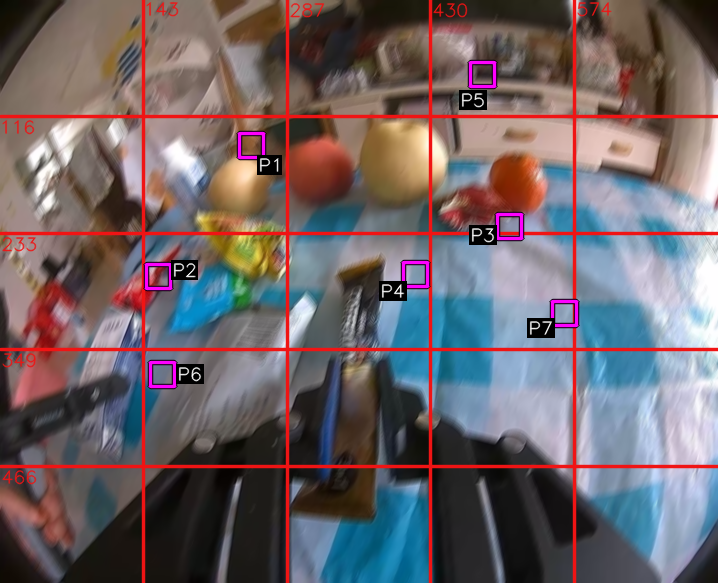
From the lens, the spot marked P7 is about 132 millimetres away.
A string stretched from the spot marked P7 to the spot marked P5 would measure 1232 millimetres.
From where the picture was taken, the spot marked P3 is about 193 millimetres away.
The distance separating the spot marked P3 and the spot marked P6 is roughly 306 millimetres.
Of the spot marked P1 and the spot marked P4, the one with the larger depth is the spot marked P1.
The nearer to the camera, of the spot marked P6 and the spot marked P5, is the spot marked P6.
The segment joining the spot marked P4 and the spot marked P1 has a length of 1332 millimetres.
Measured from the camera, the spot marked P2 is 270 millimetres away.
